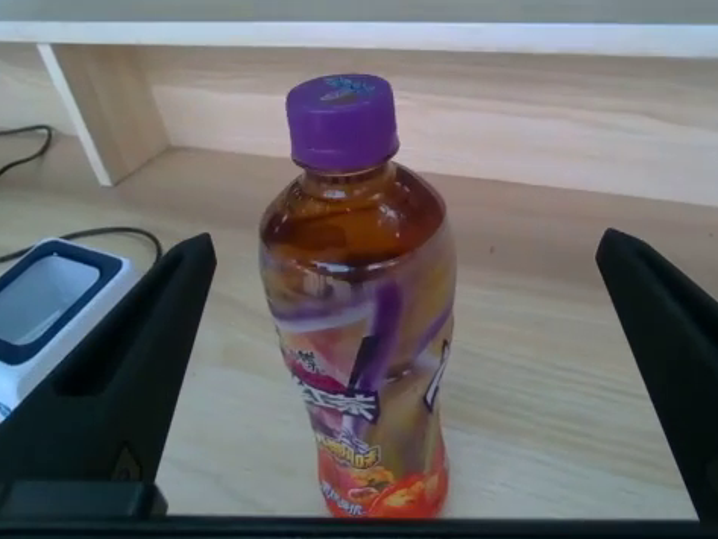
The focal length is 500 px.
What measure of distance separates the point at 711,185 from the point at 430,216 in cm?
39.3

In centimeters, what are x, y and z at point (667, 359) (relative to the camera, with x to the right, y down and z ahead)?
(5.8, 1.7, 9.1)

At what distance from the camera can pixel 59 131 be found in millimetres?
686

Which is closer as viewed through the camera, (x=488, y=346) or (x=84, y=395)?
(x=84, y=395)

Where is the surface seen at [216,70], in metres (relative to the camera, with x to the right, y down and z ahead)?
(-0.149, -0.208, 0.520)

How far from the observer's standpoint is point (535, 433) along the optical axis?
0.910ft

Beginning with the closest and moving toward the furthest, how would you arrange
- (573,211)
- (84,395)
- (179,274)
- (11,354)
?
(84,395) < (179,274) < (11,354) < (573,211)

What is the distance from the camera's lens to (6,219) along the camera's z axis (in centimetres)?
52.3

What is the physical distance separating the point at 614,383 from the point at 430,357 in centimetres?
19.6

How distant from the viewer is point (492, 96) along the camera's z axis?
1.398ft

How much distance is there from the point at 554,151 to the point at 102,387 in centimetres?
43.5

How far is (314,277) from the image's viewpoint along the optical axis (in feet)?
0.419

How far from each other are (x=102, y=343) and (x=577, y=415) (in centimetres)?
27.0

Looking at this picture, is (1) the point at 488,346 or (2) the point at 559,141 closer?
(1) the point at 488,346

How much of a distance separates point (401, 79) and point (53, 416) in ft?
1.409

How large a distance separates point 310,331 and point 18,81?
0.716 meters

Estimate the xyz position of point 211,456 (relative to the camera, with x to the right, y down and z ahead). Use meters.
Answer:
(-0.085, 0.107, 0.287)

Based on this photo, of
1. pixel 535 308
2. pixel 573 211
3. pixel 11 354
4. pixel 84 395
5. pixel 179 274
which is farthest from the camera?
pixel 573 211

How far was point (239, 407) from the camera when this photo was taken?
311mm

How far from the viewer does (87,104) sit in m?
0.507

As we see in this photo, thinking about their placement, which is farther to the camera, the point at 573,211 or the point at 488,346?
the point at 573,211

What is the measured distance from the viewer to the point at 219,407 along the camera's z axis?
0.313 metres

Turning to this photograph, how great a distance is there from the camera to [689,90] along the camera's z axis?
365mm
